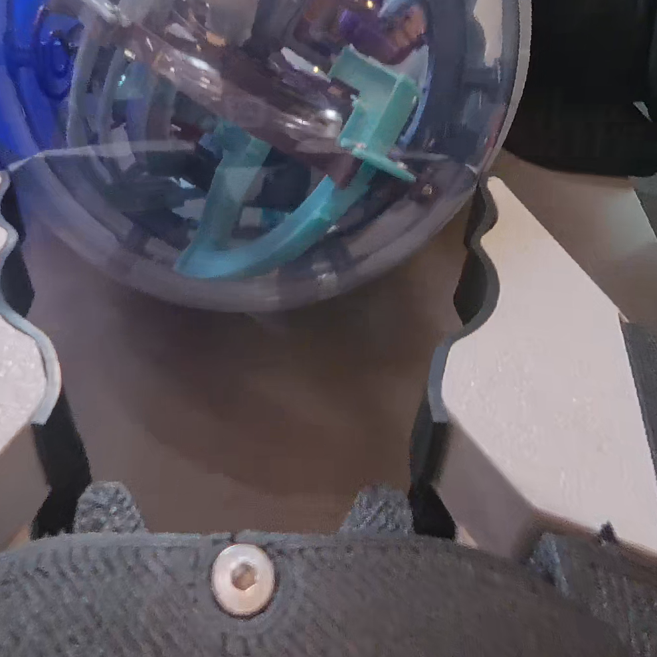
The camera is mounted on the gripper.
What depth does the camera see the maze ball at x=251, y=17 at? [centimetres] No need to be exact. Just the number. 9
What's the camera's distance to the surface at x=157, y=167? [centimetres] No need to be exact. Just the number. 10
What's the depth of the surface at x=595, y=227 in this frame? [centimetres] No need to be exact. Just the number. 36
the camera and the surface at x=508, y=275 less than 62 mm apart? No.
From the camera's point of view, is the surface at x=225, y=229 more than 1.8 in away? Yes.
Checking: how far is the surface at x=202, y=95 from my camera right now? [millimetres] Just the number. 93
